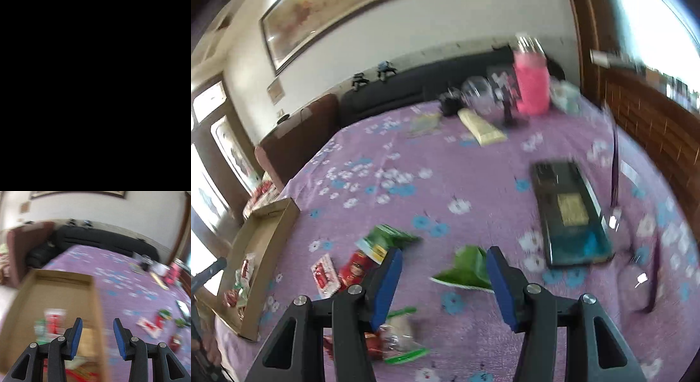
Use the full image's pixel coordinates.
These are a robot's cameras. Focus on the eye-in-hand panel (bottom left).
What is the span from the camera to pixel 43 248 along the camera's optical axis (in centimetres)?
119.8

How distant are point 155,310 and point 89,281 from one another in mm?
261

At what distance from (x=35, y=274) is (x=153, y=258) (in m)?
1.71

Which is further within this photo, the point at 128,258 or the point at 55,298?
the point at 128,258

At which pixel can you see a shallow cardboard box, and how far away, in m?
(61,295), 0.259 m

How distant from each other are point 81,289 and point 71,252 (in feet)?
1.07

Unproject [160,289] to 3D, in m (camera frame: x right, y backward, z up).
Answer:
(0.338, -0.424, -0.010)

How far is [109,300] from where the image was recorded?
29.3cm

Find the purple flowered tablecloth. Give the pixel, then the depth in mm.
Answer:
(130, 287), 374 mm

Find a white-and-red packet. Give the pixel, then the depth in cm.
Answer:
(148, 326), 22.3 cm

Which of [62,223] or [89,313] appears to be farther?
[62,223]

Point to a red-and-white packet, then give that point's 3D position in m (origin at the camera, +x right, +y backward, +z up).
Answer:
(54, 320), at (-0.083, -0.173, -0.067)

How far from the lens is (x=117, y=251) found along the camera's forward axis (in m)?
1.42

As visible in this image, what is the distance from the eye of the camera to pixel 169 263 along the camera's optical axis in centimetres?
133.6

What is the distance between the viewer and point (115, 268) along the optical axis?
0.48 m

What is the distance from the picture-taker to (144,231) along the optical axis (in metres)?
1.40

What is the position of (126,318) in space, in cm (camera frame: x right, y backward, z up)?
(8.7, -24.8, -8.8)

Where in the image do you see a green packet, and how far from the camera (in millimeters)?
(164,314), 252 millimeters

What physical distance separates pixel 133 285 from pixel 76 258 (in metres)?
0.31

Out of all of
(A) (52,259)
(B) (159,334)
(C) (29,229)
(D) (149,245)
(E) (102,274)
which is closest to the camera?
(B) (159,334)

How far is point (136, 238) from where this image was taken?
4.899 feet

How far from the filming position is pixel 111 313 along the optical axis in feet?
0.83
